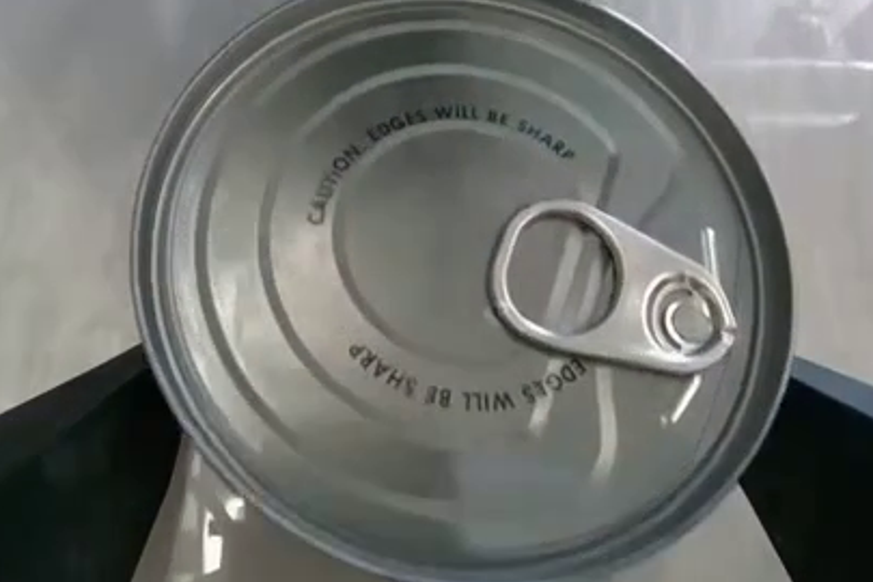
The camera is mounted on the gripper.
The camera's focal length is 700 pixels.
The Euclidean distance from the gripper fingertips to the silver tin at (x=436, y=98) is 1.7 inches.
